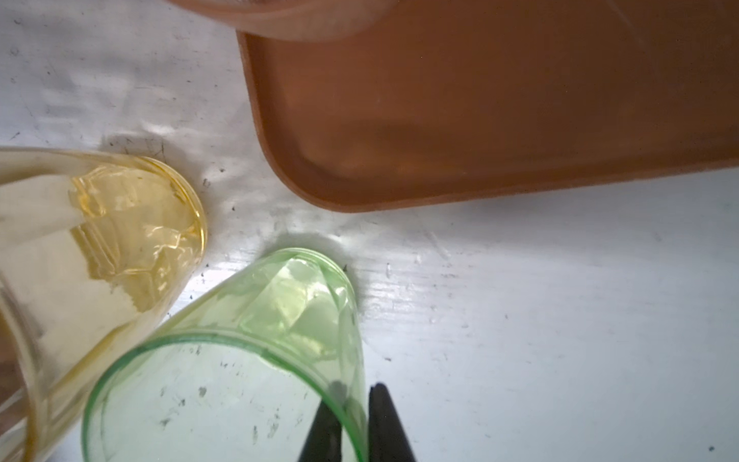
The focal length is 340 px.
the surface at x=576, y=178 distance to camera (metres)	0.130
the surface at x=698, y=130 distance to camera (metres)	0.127
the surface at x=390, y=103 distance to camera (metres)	0.130
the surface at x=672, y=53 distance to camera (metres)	0.120
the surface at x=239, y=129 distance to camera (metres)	0.138
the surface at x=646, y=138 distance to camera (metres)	0.129
